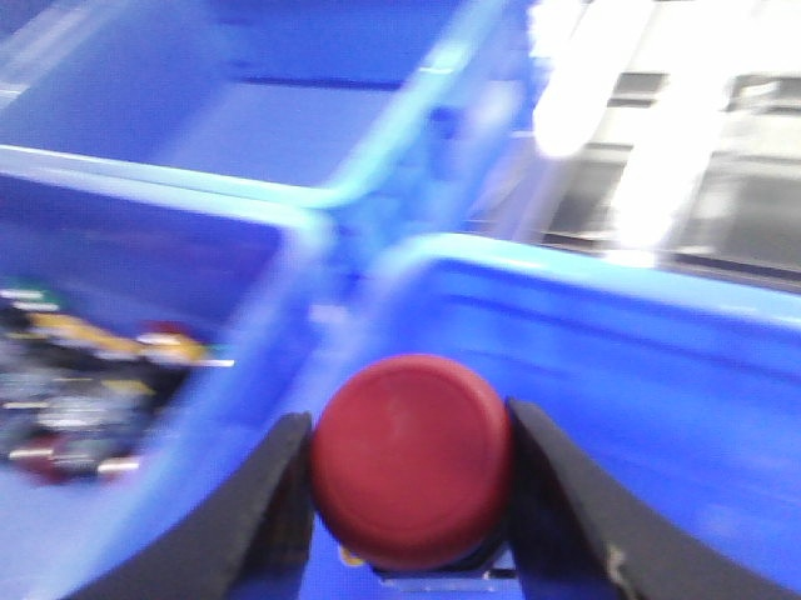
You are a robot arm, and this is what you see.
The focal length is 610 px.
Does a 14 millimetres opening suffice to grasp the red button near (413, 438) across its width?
No
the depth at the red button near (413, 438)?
4.0 inches
